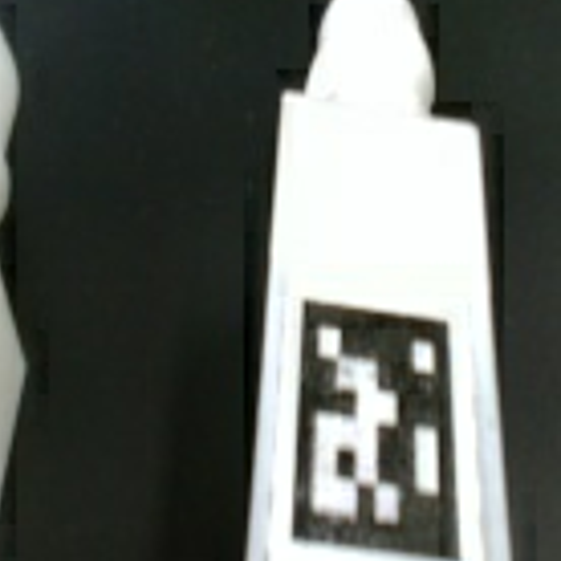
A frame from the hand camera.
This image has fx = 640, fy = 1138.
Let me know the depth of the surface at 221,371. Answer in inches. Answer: The camera is 4.6 inches from the surface at 221,371.
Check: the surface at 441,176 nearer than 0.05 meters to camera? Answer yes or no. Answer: no
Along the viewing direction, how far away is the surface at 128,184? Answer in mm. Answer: Estimated at 132 millimeters.
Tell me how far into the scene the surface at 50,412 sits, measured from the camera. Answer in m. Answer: Estimated at 0.113 meters.
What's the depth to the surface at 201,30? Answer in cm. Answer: The camera is 14.9 centimeters from the surface at 201,30.
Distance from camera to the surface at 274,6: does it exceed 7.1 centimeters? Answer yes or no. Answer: yes
